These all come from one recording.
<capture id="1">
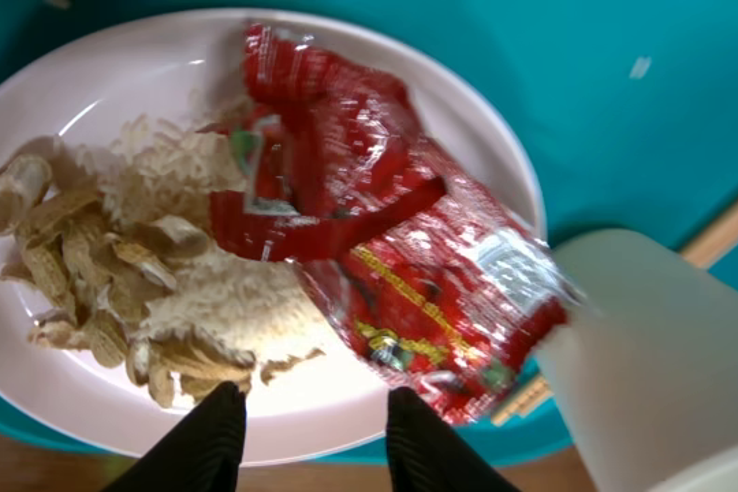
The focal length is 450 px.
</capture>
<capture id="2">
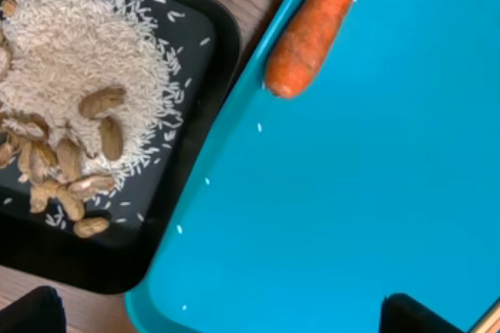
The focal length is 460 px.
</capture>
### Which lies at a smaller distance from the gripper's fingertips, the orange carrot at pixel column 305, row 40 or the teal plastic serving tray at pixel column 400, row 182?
The orange carrot

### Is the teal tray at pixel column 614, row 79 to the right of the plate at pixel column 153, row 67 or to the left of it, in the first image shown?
Right

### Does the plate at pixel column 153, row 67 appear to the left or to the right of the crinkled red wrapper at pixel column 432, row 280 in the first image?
Left

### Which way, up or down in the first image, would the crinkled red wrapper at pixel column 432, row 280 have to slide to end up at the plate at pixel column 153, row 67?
Up

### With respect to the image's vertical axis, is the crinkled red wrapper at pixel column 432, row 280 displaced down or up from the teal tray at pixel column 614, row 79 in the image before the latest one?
Down

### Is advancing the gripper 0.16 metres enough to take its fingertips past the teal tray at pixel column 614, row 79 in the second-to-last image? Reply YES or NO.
YES

